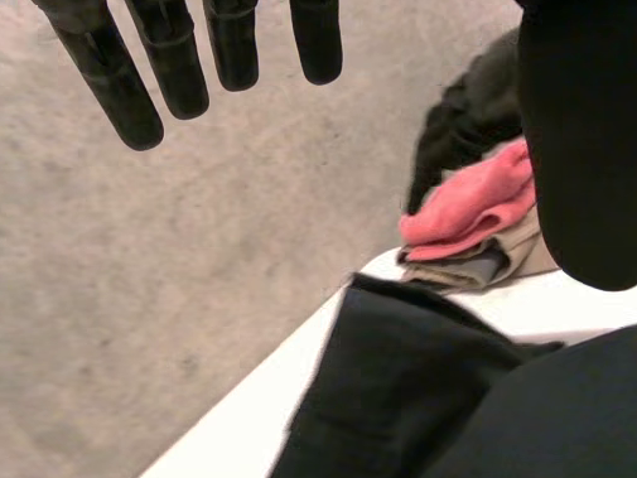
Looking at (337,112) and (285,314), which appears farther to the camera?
(337,112)

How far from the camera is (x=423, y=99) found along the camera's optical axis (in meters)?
1.203

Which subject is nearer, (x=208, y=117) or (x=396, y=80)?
(x=208, y=117)

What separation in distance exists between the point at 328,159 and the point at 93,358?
54.7 cm

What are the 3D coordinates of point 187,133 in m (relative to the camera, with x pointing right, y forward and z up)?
(-0.209, 0.786, 0.169)

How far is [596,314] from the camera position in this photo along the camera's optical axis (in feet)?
1.434

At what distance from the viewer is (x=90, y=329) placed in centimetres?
64.4

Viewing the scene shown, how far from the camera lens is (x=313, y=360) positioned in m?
0.680

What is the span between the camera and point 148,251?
2.331 ft

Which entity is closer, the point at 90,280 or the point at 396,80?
the point at 90,280

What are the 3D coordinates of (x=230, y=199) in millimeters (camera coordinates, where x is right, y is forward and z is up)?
(-144, 812, 64)

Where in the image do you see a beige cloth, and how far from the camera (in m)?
(510, 262), 0.562 m

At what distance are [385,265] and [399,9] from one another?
0.698m

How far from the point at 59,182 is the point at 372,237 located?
0.574 meters

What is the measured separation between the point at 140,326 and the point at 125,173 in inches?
8.62

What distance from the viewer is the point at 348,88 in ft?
3.420

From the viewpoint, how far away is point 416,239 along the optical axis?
0.655 metres

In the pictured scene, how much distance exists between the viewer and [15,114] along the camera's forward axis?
63.7 centimetres
